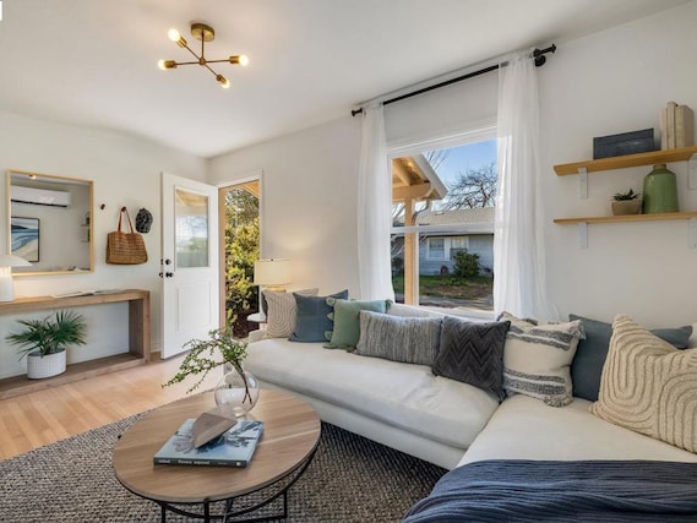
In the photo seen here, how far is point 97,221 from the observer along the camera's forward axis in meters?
3.46

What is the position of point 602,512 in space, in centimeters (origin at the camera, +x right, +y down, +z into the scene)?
(62, 62, 88)

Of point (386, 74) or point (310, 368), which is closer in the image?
point (310, 368)

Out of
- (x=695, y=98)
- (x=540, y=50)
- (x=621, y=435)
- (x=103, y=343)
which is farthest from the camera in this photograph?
(x=103, y=343)

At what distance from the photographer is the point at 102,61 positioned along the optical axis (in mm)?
2230

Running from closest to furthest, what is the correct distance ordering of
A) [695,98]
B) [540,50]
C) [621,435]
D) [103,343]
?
[621,435], [695,98], [540,50], [103,343]

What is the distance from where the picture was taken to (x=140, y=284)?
12.5 feet

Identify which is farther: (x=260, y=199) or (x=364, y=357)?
(x=260, y=199)

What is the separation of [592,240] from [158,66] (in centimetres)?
309

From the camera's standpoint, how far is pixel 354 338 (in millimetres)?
2431

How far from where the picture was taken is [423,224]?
116 inches

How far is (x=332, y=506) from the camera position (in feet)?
5.06

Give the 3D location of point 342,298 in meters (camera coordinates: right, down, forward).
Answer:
(-0.06, 0.30, 2.78)

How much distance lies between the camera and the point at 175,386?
292 centimetres

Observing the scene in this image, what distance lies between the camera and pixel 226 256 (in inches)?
202

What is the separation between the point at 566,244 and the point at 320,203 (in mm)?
2123

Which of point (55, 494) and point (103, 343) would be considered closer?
point (55, 494)

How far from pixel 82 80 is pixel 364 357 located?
2.89 meters

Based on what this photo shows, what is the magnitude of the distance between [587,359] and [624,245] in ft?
2.70

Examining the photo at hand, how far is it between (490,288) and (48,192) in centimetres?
411

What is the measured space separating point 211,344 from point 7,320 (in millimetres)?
2907

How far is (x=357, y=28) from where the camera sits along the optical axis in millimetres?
2027

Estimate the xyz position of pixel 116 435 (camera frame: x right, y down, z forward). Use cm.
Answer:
(-147, 110, 209)
